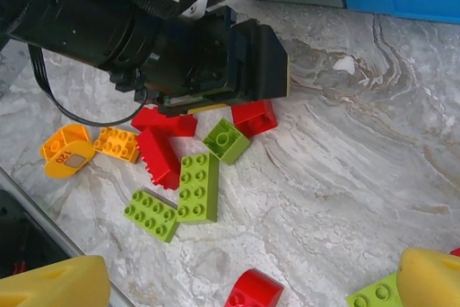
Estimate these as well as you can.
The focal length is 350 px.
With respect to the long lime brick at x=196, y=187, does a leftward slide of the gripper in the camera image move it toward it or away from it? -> toward it
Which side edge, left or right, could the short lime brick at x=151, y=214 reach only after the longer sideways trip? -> right
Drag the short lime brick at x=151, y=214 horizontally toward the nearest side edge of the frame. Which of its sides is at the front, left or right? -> left
